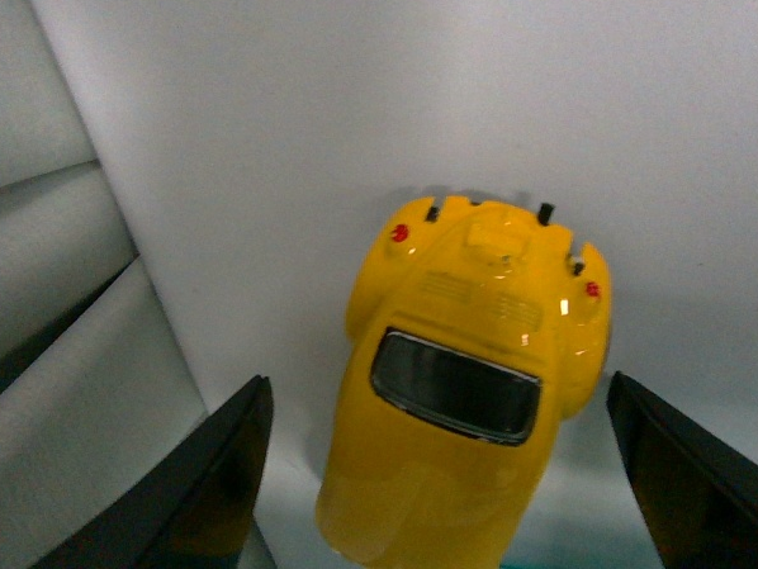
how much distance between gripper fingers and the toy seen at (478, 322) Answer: approx. 26 mm
